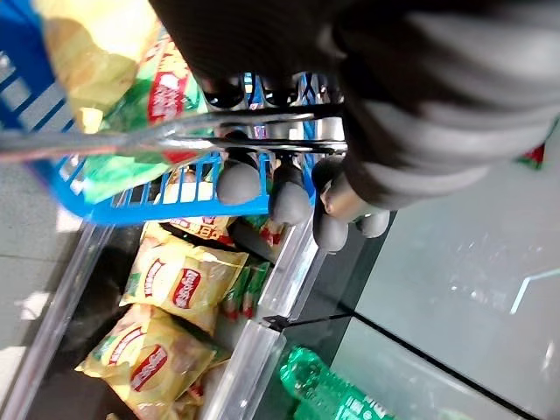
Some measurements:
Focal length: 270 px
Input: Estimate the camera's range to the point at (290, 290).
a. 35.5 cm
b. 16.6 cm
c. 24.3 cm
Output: a. 35.5 cm
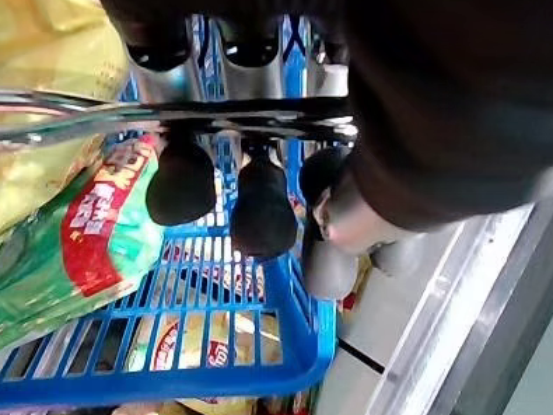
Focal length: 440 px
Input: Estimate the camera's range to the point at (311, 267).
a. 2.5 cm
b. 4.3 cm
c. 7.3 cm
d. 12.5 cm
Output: d. 12.5 cm
